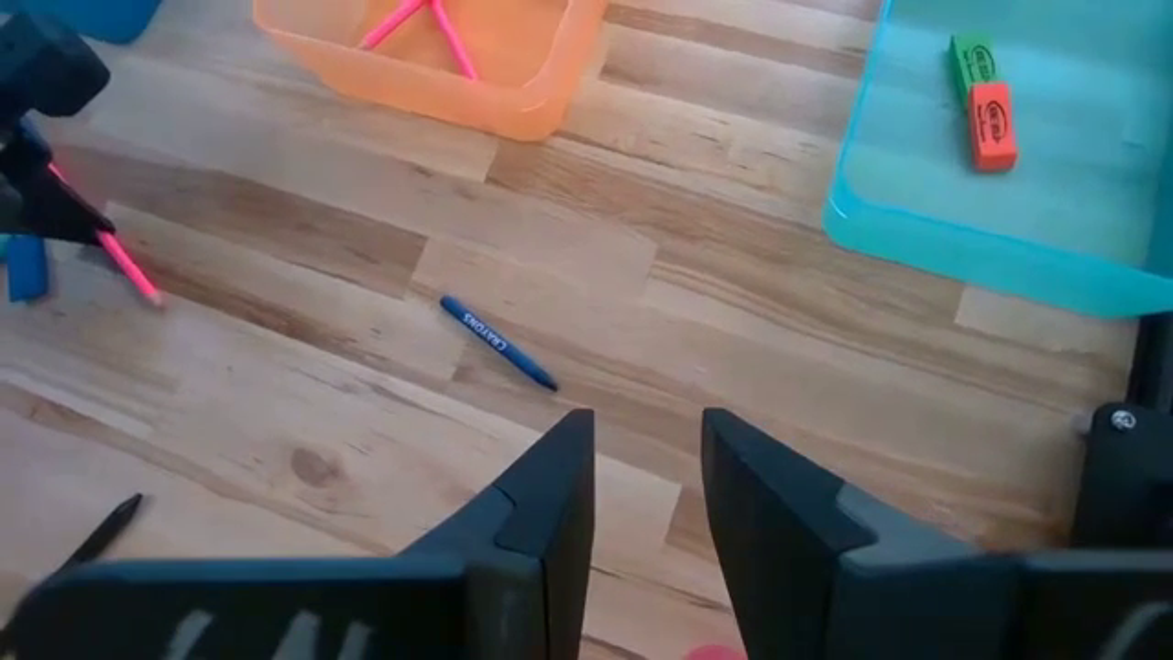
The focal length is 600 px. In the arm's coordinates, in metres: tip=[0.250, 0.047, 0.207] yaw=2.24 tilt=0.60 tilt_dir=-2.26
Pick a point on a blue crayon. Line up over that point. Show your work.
Blue crayon: pixel (495, 343)
Where the gripper would land: (678, 457)
Gap right in the image ~ -0.103 m
Gap up in the image ~ 0.063 m
Image right, in the arm's axes = (cos(yaw), sin(yaw)) = (cos(2.24), sin(2.24)) = (-0.620, 0.784)
Image up, in the arm's axes = (-sin(yaw), cos(yaw)) = (-0.784, -0.620)
Move = gap right * image right + gap up * image up = -0.103 * (-0.620, 0.784) + 0.063 * (-0.784, -0.620) = (0.014, -0.120) m
Goal = tip + move = (0.250, 0.047) + (0.014, -0.120) = (0.264, -0.073) m
Distance to move = sqrt(0.014**2 + (-0.120)**2) = 0.121 m
Lined up before moving (within 0.02 m)? 0.121 >= 0.02, so no
